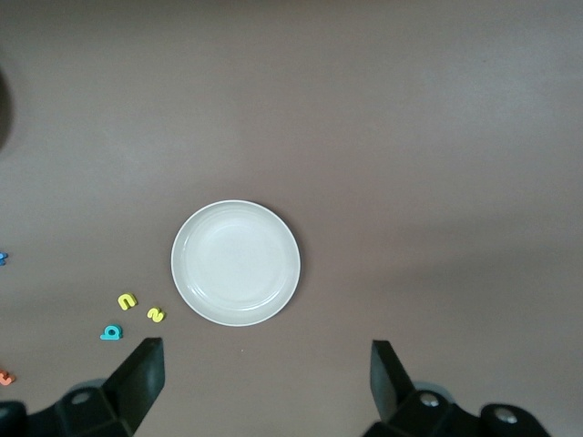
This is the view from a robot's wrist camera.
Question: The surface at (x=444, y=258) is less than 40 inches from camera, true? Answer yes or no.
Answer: yes

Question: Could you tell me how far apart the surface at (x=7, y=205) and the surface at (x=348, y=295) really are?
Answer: Just about 22.0 inches.

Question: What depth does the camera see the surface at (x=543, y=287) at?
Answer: Estimated at 21.6 inches.

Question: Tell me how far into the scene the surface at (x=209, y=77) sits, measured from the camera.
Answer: Maybe 20.5 inches.

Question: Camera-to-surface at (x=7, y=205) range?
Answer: 21.8 inches or so.

